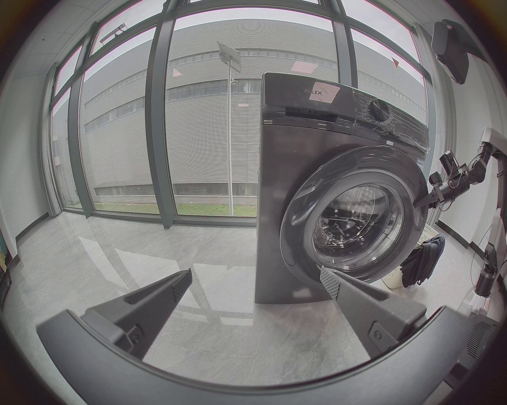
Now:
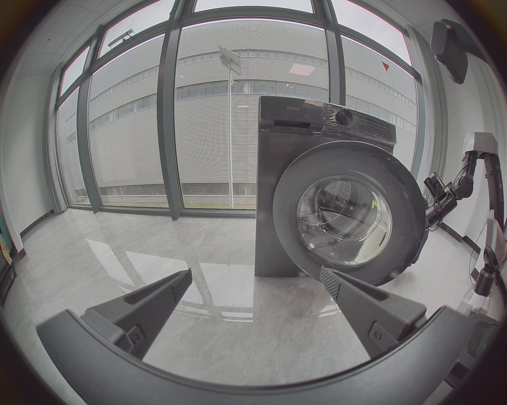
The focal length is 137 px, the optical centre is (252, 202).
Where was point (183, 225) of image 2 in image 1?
[176, 235]
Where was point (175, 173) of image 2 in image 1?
[166, 176]
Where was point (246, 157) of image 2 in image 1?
[247, 157]
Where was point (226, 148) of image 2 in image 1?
[225, 148]
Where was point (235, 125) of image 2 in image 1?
[234, 125]
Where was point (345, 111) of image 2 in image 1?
[380, 103]
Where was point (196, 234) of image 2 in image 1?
[189, 246]
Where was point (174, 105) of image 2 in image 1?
[167, 103]
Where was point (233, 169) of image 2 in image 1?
[233, 170]
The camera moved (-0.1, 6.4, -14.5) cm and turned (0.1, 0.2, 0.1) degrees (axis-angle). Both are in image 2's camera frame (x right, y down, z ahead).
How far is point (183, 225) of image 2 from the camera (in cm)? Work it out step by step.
Match in image 1: (176, 235)
Lens distortion: too large to triangulate
Depth ≈ 117.2 cm
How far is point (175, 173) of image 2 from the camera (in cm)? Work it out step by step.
Match in image 1: (166, 176)
Lens distortion: too large to triangulate
Depth ≈ 118.6 cm
